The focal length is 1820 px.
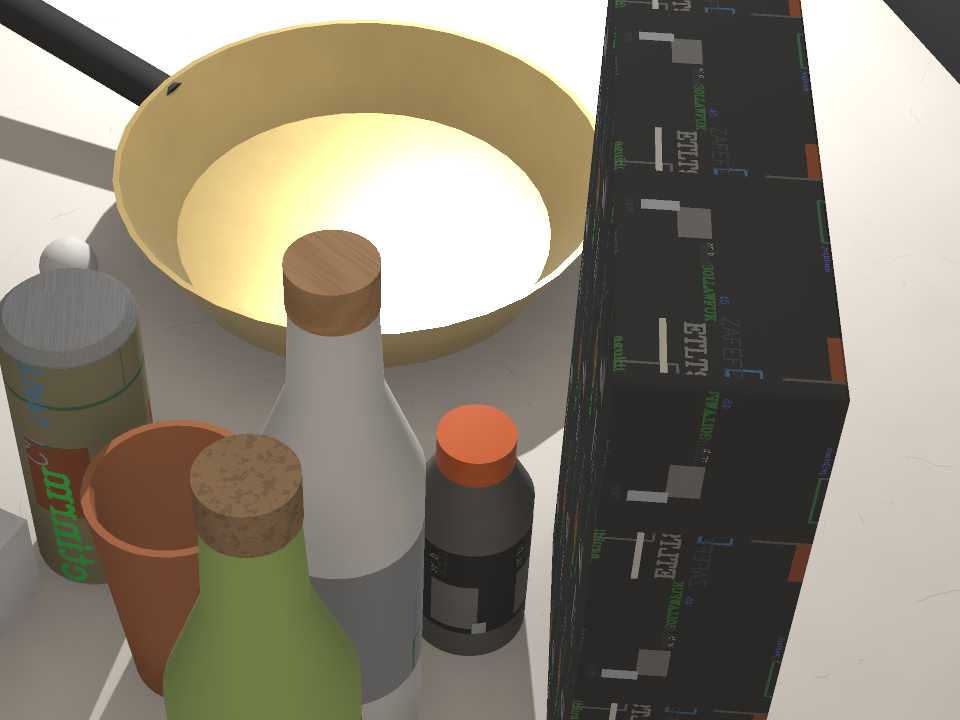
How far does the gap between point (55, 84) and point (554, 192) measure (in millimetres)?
284

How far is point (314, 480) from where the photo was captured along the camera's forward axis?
1.925 ft

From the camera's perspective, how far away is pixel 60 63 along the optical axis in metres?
1.002

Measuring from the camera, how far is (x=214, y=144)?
37.01 inches

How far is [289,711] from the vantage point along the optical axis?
0.528m

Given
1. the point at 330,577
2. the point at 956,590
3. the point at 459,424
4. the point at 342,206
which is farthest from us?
the point at 342,206

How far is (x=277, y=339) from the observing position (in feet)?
2.690

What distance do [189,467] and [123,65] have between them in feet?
1.014

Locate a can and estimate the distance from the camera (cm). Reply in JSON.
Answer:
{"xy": [70, 397], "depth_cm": 66.7}

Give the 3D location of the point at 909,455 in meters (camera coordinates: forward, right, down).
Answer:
(0.818, 0.193, 0.043)

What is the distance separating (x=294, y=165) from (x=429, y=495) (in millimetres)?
309

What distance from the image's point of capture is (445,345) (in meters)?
0.833

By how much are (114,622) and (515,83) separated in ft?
1.203

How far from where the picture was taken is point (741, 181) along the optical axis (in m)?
0.477

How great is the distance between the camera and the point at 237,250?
2.927 feet

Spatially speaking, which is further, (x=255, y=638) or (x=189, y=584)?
(x=189, y=584)

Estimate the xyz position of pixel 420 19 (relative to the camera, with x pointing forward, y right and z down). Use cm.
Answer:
(104.5, -3.4, -19.5)

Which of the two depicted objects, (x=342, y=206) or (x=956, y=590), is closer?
(x=956, y=590)
